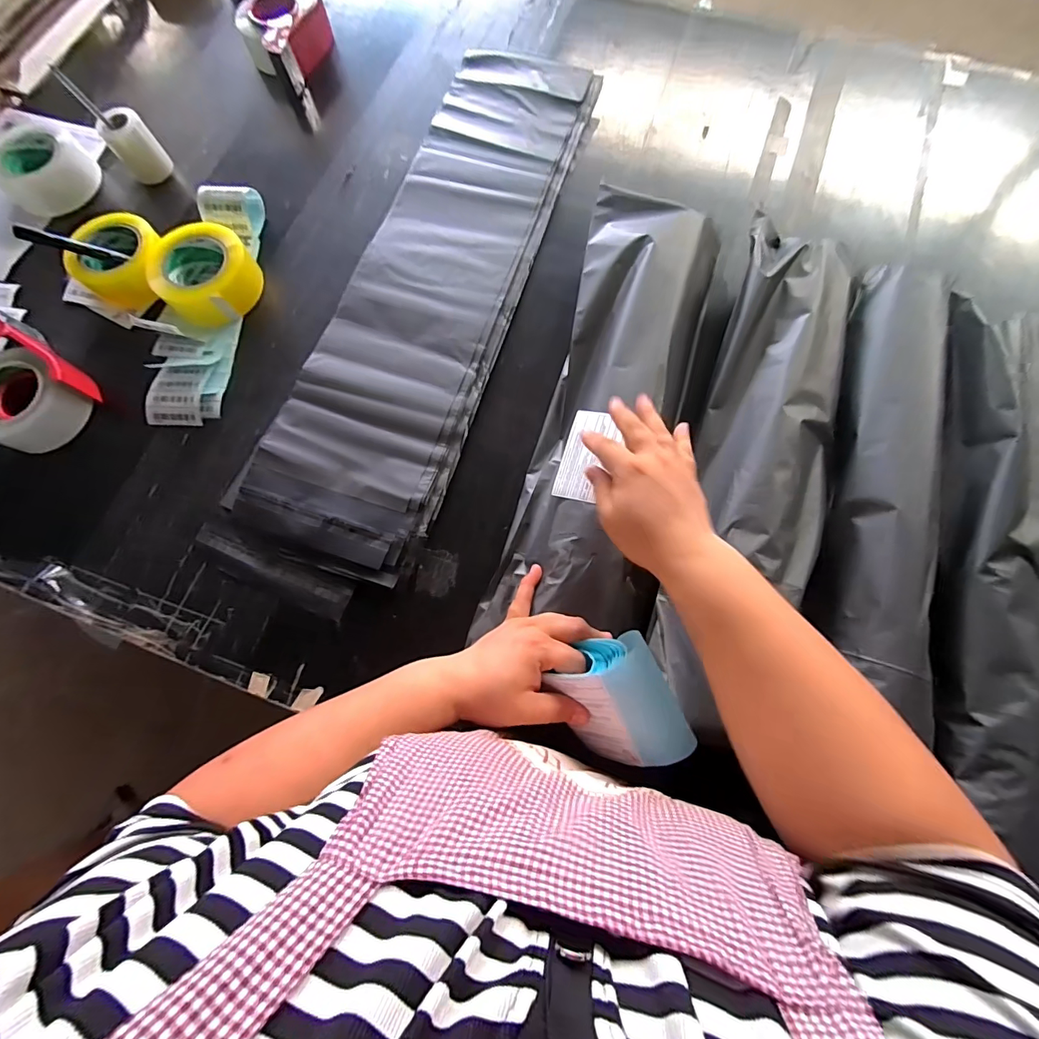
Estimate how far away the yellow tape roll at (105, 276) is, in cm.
60.5
